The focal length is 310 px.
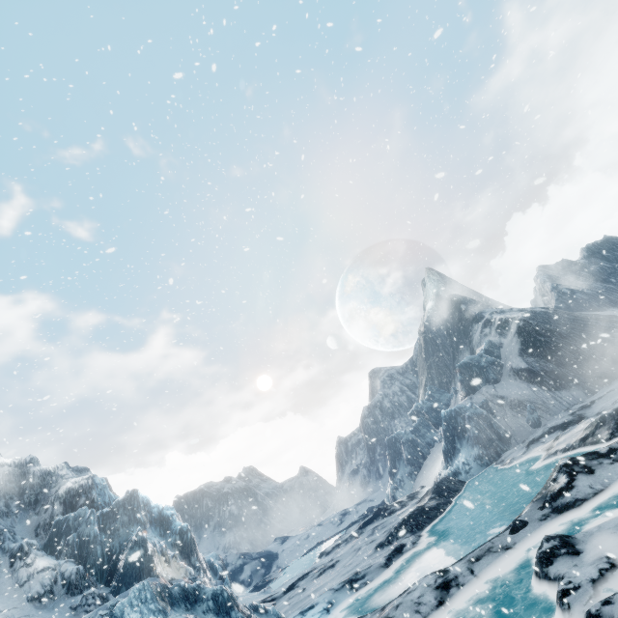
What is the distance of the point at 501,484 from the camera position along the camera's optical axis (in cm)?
2066

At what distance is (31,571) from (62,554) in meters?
2.47

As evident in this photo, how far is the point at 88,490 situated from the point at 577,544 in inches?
1629

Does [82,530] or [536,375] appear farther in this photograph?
[536,375]

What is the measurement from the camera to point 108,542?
92.9 ft

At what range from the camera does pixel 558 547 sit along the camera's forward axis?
7.92 m

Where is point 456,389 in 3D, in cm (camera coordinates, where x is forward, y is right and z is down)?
(4872, 2322, 1271)

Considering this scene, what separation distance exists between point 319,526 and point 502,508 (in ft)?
180

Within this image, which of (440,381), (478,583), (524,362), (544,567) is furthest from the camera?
(440,381)

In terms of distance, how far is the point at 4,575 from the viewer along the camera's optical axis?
2361 centimetres

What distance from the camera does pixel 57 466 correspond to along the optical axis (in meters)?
36.8

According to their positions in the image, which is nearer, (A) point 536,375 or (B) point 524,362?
(A) point 536,375

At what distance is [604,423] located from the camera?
1611 centimetres

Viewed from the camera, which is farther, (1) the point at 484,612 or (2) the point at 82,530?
(2) the point at 82,530

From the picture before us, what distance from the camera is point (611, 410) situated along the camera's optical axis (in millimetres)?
16531

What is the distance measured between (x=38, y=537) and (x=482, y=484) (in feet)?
131

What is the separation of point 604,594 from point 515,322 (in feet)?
139

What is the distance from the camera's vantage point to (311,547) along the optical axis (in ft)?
179

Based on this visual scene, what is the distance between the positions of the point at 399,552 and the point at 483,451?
1668 centimetres

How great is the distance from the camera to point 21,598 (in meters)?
21.8

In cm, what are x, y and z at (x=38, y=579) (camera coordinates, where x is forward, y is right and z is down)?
(2334, -2046, 2046)

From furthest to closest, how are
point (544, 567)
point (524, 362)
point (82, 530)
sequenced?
point (524, 362)
point (82, 530)
point (544, 567)

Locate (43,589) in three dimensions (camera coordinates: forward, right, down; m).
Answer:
(22.52, -19.31, 20.44)
